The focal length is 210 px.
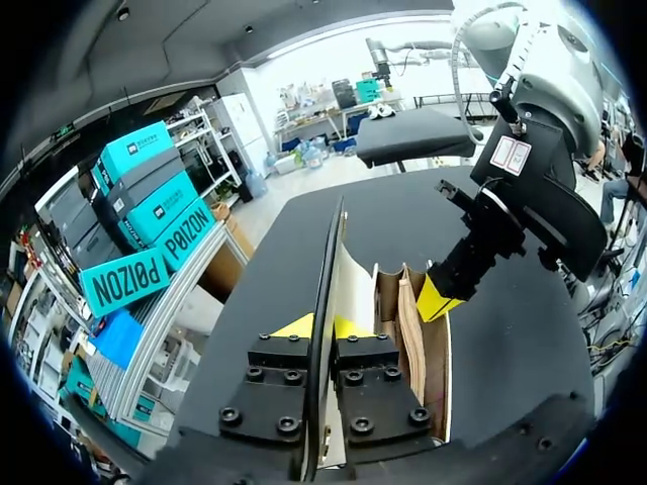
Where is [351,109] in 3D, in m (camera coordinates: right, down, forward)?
(0.634, -2.942, 4.127)

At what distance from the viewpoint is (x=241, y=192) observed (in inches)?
154.84

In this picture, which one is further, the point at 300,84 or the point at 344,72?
the point at 300,84

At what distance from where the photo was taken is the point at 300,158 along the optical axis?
14.115 feet

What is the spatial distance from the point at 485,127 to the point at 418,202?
4.830 m

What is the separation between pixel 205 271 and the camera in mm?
1096

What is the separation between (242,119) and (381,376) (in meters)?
5.085

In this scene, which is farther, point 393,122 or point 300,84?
point 300,84

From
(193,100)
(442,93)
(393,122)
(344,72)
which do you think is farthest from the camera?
(344,72)

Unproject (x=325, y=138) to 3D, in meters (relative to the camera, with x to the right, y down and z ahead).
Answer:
(0.047, -2.351, 4.547)

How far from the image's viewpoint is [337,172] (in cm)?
361.6

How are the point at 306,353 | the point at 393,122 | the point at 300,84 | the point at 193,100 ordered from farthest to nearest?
the point at 300,84 > the point at 193,100 > the point at 393,122 > the point at 306,353

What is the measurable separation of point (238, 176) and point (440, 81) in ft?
16.180

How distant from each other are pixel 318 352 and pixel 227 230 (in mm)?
1051

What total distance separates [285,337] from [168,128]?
145.72 inches

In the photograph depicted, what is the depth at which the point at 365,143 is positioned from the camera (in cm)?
112.2

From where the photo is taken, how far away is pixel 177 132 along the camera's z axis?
2700mm

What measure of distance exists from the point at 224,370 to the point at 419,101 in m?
5.359

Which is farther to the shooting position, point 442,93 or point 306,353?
point 442,93

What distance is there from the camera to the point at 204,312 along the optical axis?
1.100 metres

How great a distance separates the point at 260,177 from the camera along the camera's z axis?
13.020 ft

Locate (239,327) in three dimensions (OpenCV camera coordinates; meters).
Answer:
(-0.172, 0.178, 0.390)

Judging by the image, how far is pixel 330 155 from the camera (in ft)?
14.528
